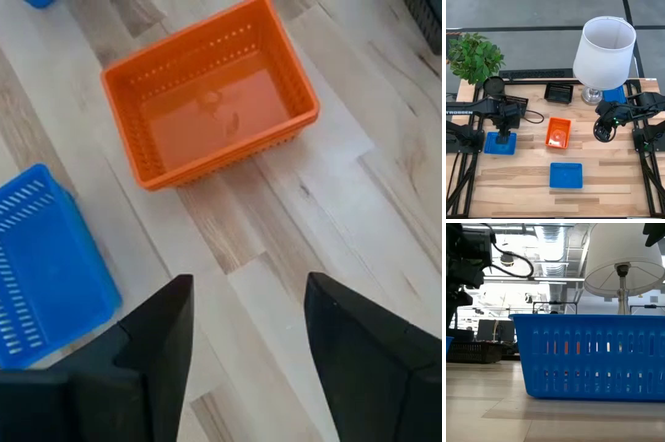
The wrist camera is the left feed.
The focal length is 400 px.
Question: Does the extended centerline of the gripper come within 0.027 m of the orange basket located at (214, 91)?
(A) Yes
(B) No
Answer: B

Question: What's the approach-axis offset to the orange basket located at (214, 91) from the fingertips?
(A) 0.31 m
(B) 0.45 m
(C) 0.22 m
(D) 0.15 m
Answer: A

